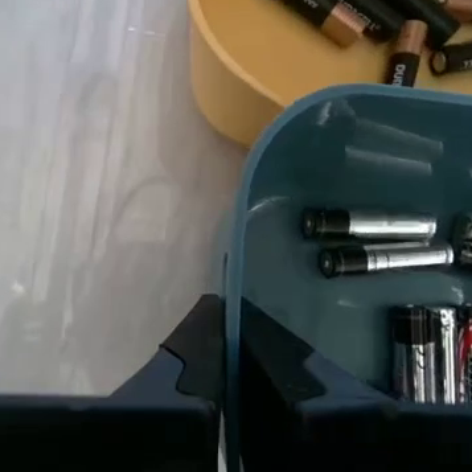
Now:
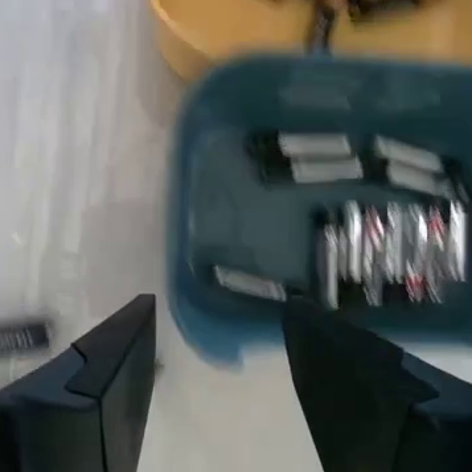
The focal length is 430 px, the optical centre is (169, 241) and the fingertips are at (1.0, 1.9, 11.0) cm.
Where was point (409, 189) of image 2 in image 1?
out of view
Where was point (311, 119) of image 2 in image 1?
[381, 195]
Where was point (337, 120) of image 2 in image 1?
[415, 199]
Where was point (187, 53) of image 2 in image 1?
[240, 99]
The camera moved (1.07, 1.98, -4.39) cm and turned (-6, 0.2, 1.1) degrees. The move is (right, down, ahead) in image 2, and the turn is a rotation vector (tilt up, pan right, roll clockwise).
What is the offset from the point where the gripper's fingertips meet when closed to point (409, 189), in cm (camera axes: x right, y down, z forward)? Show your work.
In image 1: out of view, so can't triangulate
Estimated depth: about 19.2 cm
Right of the camera = (x - centre x) * depth / focal length = (409 - 169) * 19.2 / 430 = 10.7 cm
Down from the camera = (y - centre y) * depth / focal length = (189 - 241) * 19.2 / 430 = -2.3 cm
Offset = (right, down, depth) - fingertips = (10.7, -2.3, 19.2) - (1.0, 1.9, 11.0) = (9.7, -4.2, 8.2) cm
Between the fingers? no
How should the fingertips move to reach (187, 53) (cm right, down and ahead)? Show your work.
In image 1: (240, 99)
Lens distortion: small
With the camera's turn undone = (240, 99) rotated by (6, -0.2, -1.1) degrees = (238, 46)
Shift in x = 238 - 187 = 51 px
Pixels from centre = 238 - 169 = 69 px
Depth = (focal length * move right - pixels from centre * move ahead) / shift = (430 * 1.07 - 69 * (-4.39)) / 51 = (460.1 - (-302.91)) / 51 = 763.01 / 51 = 15.0 cm
Right of the camera = (x - centre x) * depth / focal length = (187 - 169) * 15.0 / 430 = 0.6 cm
Down from the camera = (y - centre y) * depth / focal length = (53 - 241) * 15.0 / 430 = -6.6 cm
Offset = (right, down, depth) - fingertips = (0.6, -6.6, 15.0) - (1.0, 1.9, 11.0) = (-0.4, -8.5, 4.0) cm
Between the fingers? no
